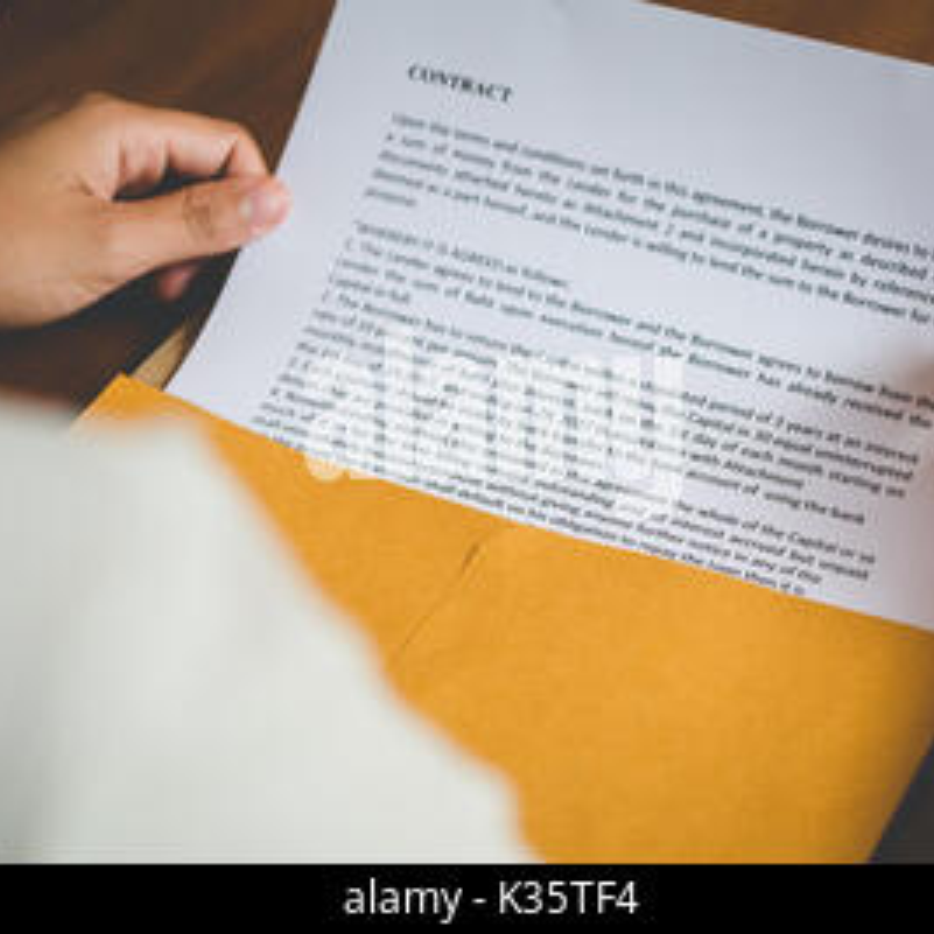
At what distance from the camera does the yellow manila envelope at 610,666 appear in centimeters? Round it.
38 cm
